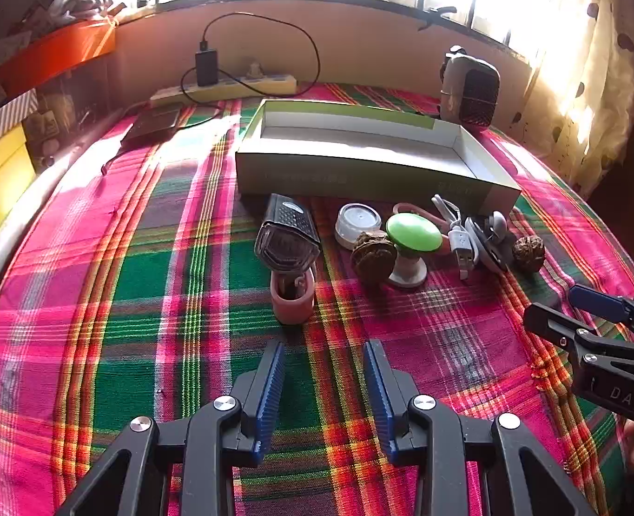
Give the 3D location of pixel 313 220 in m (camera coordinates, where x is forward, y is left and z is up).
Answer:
(0.197, 0.002, 0.026)

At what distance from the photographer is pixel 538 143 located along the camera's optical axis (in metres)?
0.61

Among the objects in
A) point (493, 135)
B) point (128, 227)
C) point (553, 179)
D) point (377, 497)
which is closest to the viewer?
point (377, 497)

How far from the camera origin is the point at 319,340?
0.14 metres

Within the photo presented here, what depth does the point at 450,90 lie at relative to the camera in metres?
0.36

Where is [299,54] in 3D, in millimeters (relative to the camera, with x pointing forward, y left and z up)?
(489, 39, 426)

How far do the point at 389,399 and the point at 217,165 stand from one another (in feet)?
0.80

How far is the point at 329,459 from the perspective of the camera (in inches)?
3.79

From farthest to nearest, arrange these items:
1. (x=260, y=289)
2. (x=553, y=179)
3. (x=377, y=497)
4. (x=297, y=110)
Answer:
1. (x=553, y=179)
2. (x=297, y=110)
3. (x=260, y=289)
4. (x=377, y=497)

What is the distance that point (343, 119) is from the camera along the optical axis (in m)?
0.30

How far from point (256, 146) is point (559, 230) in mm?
341

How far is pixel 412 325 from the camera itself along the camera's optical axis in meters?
0.14

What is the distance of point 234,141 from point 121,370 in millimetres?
249

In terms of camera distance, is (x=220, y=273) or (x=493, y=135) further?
(x=493, y=135)

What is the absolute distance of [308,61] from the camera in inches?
19.81

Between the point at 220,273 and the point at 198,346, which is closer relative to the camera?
the point at 198,346

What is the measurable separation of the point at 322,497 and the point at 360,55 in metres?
0.69

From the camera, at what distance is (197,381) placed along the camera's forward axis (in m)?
0.12

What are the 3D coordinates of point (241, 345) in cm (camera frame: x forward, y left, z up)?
(13.1, 3.7, -4.2)

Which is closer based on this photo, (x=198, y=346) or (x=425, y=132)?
(x=198, y=346)

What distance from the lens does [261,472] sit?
0.09 meters

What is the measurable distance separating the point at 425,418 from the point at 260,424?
0.05m

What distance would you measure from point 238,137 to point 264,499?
12.51 inches
